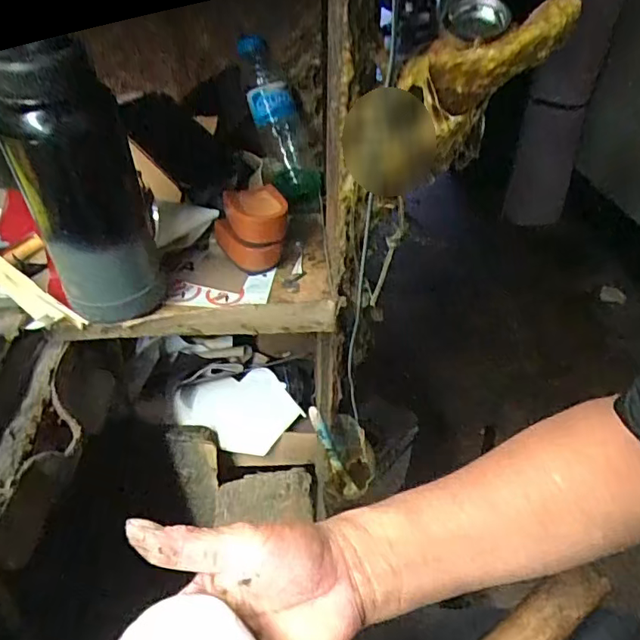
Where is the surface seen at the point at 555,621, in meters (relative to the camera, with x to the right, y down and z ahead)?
(0.168, 0.215, 0.395)

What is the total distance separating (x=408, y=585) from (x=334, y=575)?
0.155ft

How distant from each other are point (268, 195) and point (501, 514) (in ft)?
1.221

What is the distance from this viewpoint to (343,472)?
0.689 m

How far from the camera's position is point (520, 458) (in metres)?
0.363

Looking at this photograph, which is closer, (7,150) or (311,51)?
(7,150)

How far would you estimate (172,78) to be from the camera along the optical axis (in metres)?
0.686

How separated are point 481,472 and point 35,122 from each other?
38.7 cm

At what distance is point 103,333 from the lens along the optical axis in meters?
0.522

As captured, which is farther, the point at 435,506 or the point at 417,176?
the point at 417,176

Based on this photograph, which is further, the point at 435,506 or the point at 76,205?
the point at 76,205

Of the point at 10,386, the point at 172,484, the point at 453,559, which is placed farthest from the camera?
the point at 172,484

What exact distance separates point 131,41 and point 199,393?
43.2 cm

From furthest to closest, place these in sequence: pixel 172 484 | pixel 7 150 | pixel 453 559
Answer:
pixel 172 484 → pixel 7 150 → pixel 453 559

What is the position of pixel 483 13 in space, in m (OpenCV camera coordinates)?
(0.134, -0.249, 0.452)

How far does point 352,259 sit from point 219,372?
279 millimetres

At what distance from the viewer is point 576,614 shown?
1.298 feet

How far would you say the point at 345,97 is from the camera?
42.1 cm

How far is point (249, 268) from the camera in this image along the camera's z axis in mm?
580

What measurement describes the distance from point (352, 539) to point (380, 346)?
764 millimetres

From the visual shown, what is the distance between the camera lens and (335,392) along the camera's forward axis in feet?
2.129

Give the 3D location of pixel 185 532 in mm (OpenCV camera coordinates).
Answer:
(-73, 116, 301)

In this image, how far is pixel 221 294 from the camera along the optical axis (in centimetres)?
55.3
